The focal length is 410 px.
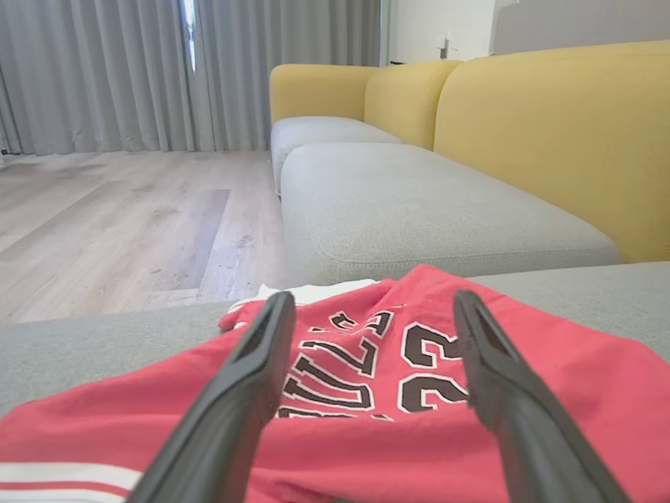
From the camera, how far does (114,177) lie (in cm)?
258.1

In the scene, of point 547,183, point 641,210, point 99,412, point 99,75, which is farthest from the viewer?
point 99,75

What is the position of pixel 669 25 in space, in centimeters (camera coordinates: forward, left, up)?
(92.5, -82.3, 56.2)

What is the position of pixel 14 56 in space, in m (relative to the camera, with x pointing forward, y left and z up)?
(3.031, 2.258, 1.380)

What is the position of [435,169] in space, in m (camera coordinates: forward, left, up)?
(1.048, -0.264, 0.212)

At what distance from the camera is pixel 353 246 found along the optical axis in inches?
24.66

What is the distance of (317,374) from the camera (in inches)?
10.22

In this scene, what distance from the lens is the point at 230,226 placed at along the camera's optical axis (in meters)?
1.735

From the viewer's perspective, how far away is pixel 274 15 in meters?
3.227

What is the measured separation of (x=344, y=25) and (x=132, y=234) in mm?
2566

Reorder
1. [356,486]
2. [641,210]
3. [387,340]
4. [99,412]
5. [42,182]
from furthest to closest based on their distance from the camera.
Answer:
[42,182] > [641,210] > [387,340] > [99,412] > [356,486]

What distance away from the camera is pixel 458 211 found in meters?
0.718

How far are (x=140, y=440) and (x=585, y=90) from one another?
0.976m

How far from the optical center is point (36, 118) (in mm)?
3204

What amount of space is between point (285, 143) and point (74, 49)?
93.85 inches

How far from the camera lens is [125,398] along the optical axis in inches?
8.58

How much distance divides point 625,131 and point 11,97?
3.868 metres

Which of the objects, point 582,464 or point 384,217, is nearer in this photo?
point 582,464

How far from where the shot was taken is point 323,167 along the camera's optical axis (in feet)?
3.567

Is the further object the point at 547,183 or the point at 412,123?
the point at 412,123

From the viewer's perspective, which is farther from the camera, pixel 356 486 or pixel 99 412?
pixel 99 412

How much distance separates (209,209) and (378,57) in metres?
2.269

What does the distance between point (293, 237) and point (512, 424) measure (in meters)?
0.767
